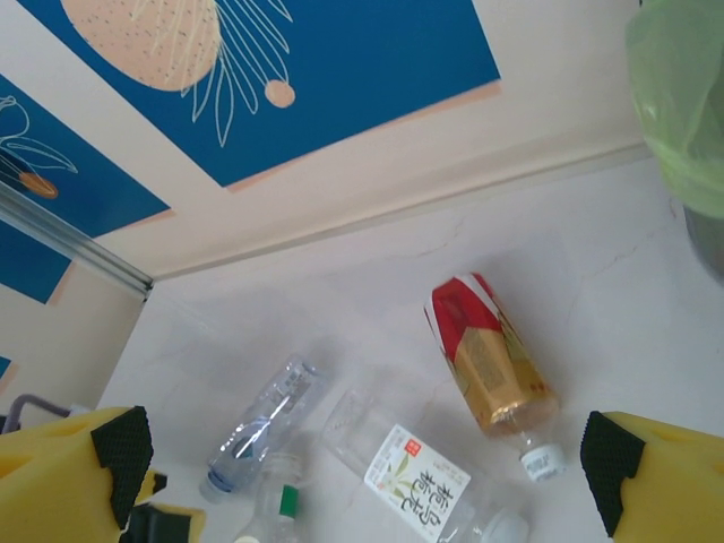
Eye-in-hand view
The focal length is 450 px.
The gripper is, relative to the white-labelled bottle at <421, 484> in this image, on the left.
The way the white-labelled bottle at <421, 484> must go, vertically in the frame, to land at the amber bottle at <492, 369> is up.
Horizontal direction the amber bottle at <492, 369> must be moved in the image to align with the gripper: left.
